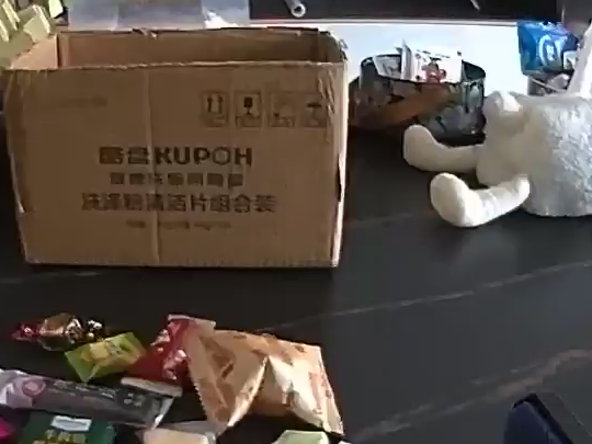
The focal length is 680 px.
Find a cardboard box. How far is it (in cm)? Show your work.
Pixel: (151, 148)
Edges: (9, 147), (345, 147)
Size in the image = 345 - 9 = 336 px
Physical size ≈ 23.3 cm
Distance = focal length · physical size / size in the image = 680 · 23.3 / 336 = 47.2 cm
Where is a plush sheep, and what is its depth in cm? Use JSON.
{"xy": [566, 154], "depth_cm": 53.3}
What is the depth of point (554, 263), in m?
0.493
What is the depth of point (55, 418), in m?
0.337
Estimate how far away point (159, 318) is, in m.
0.443
